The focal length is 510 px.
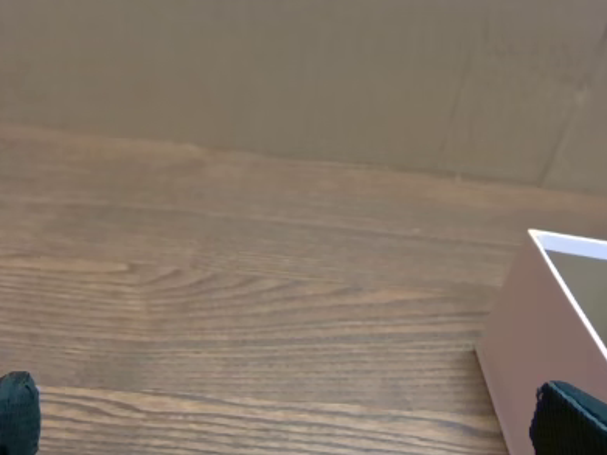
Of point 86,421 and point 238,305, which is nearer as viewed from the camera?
point 86,421

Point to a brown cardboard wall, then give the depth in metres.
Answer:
(256, 47), 0.546 metres

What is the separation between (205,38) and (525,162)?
16.44 inches

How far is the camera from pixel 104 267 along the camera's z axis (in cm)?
38.2

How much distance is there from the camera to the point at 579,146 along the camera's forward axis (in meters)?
0.633

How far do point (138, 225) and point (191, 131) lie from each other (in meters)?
0.192

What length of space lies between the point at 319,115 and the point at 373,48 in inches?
3.77

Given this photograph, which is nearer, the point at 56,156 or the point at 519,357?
the point at 519,357

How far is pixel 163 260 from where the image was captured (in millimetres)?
404

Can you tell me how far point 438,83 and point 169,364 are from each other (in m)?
0.436

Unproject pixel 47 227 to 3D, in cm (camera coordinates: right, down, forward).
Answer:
(-21.5, 0.0, 41.6)

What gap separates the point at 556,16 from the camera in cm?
54.7

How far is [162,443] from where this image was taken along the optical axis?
0.876 feet

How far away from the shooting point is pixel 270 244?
446 millimetres

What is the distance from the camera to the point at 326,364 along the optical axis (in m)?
0.336

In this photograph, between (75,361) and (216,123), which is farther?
(216,123)

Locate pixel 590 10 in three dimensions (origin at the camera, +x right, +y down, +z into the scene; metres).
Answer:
(0.311, -0.235, 0.545)

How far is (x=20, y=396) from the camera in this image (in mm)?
88
